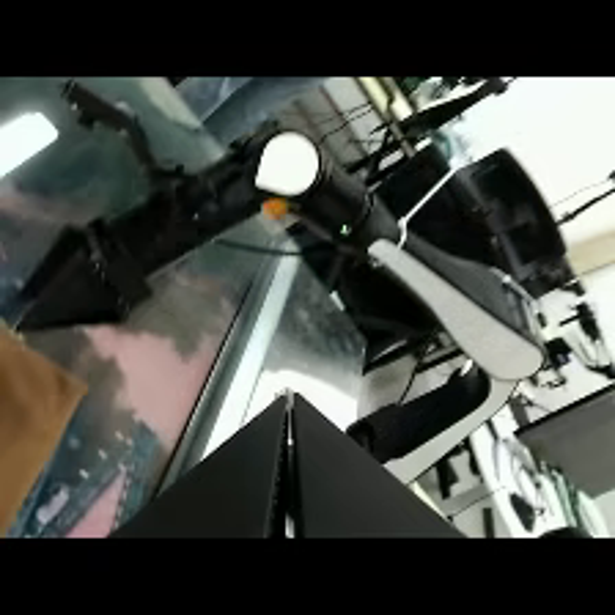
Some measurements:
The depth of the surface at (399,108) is 2629mm.
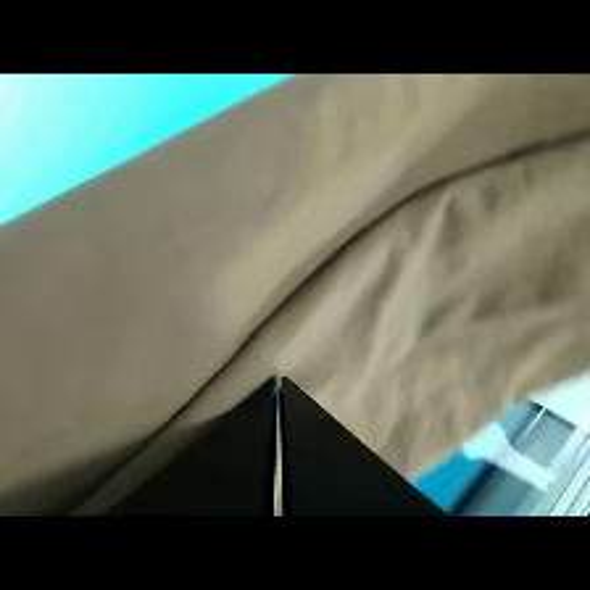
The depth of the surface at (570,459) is 509mm.
